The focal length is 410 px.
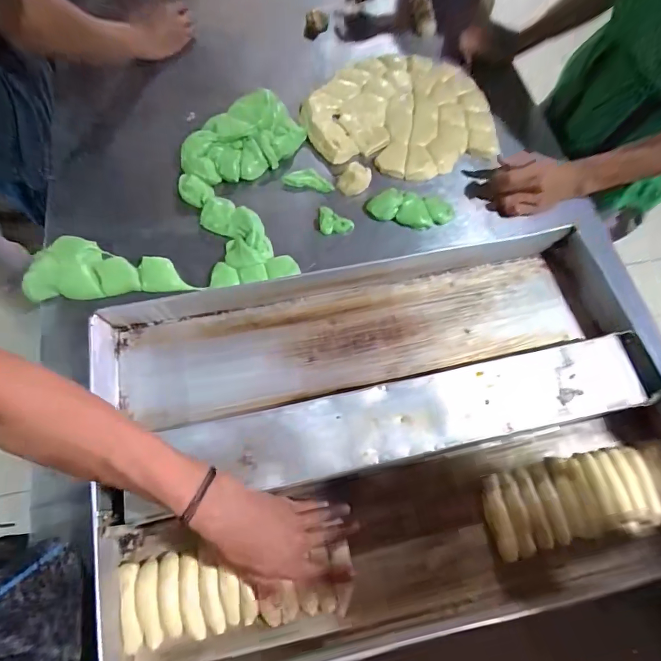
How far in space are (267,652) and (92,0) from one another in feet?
4.70

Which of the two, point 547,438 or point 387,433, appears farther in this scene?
point 547,438

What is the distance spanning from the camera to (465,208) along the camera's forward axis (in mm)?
713

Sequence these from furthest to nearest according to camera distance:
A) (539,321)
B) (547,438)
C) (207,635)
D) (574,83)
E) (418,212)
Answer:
(574,83) > (418,212) > (539,321) > (547,438) > (207,635)

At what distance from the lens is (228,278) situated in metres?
0.62

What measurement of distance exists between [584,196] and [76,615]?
914 mm

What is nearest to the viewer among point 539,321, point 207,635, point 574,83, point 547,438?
point 207,635

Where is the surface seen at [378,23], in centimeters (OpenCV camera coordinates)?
(11.2, -72.2, 96.3)

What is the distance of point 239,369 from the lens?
57.6 centimetres

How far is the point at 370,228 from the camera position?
2.269ft

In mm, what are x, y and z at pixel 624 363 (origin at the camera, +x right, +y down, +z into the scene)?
(379, 43, 527)

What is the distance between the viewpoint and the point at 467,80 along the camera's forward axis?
2.616 feet

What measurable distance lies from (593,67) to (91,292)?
3.319ft

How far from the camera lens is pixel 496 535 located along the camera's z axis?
1.594 feet

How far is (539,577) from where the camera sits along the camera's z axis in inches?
18.44

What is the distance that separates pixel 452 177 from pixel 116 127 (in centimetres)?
62.5

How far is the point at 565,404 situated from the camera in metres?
0.50

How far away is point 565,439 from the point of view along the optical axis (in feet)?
1.79

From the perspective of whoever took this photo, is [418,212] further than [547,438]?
Yes

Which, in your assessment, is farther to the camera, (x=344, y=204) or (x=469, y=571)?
(x=344, y=204)

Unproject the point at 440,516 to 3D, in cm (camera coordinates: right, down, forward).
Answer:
(13.7, 23.1, 50.8)

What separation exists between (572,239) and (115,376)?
2.303 ft

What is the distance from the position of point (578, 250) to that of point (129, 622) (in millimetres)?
772
